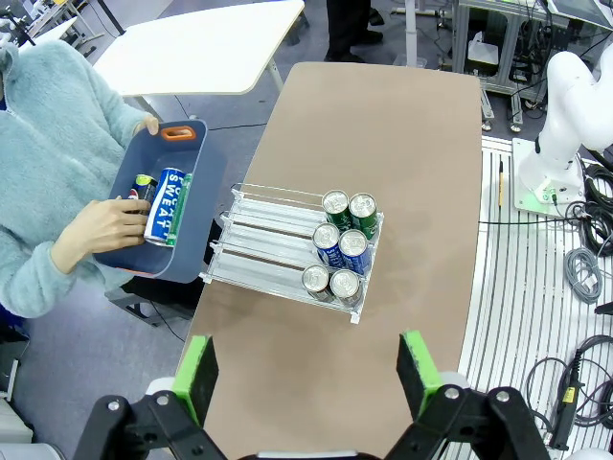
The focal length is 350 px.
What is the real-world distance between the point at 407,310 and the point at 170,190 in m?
0.517

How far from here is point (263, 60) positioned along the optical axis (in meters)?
1.098

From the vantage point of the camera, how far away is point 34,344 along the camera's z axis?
187.3 centimetres

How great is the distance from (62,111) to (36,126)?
0.063m

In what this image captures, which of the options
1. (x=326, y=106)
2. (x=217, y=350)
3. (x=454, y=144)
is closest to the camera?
(x=217, y=350)

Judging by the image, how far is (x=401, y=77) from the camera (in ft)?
3.070

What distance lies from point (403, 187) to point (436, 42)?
2066 millimetres

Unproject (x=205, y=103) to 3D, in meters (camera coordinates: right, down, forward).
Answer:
(-0.775, -0.968, 2.391)

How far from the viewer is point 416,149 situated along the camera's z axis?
32.46 inches

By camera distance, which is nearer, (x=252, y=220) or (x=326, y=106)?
(x=252, y=220)

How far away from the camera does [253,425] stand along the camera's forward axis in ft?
2.116

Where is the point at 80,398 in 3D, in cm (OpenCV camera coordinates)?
(-141.9, 103.6, 163.5)

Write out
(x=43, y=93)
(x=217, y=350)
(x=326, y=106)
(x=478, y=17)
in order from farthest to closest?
1. (x=478, y=17)
2. (x=326, y=106)
3. (x=217, y=350)
4. (x=43, y=93)

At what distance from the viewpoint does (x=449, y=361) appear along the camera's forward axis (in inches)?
24.38

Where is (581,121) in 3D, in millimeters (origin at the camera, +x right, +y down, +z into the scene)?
(538, -218, 500)

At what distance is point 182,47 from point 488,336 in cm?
154.0

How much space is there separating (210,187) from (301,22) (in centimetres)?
259.5

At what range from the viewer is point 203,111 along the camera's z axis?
235.5 cm

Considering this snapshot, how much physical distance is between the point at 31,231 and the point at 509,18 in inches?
79.89

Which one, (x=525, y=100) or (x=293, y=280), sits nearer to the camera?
(x=293, y=280)

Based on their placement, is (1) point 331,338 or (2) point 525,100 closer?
(1) point 331,338

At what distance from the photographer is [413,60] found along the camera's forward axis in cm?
180.0

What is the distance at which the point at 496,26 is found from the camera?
1.687 m
